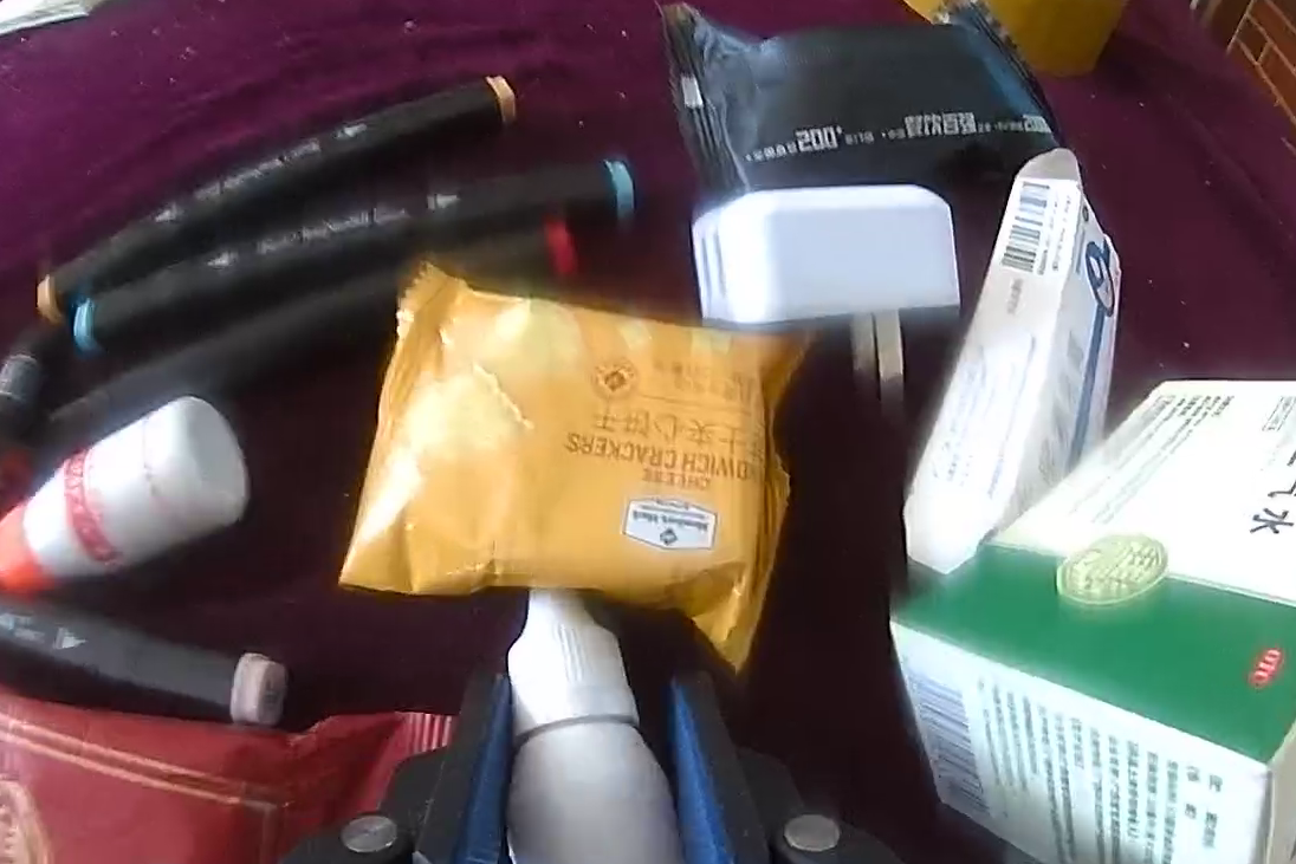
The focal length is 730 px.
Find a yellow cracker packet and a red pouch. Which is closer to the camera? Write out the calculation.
Yellow cracker packet: at (574, 448), depth ≈ 11.7 cm
Red pouch: at (54, 804), depth ≈ 9.4 cm
Comparison: 9.4 < 11.7
Answer: red pouch
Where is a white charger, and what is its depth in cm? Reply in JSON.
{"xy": [823, 260], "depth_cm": 12.3}
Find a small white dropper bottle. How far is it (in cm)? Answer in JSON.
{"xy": [593, 804], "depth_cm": 9.2}
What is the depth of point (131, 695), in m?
0.11
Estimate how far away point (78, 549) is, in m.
0.12
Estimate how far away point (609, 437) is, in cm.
11.7
